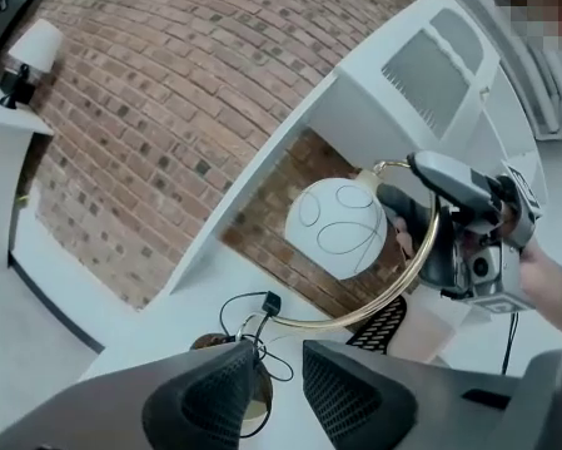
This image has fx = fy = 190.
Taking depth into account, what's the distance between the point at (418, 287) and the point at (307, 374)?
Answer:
It comes to 0.764 m.
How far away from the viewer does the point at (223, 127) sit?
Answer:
Its depth is about 0.567 m.
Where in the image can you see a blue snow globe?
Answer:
This photo doesn't show any blue snow globe.
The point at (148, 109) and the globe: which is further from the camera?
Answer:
I'd go with the point at (148, 109).
